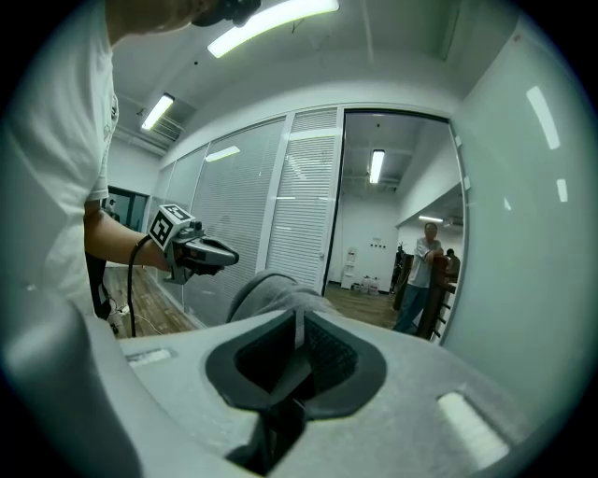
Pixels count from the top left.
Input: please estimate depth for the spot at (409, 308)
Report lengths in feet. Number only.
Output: 6.4
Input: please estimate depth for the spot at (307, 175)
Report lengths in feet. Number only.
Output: 3.4
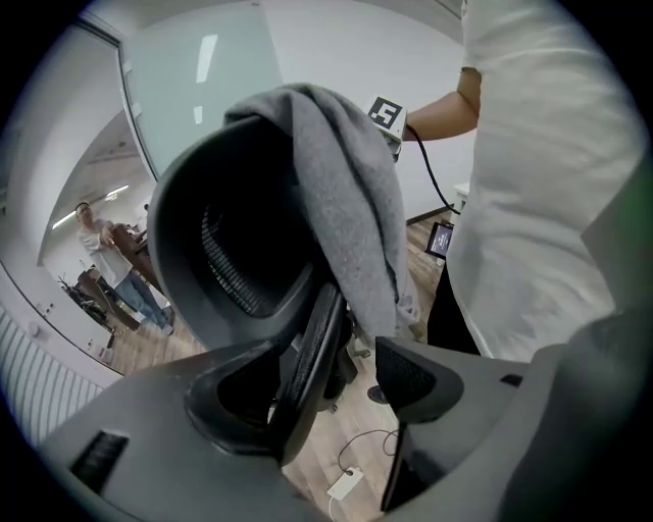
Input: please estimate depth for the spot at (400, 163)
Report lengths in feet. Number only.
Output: 5.0
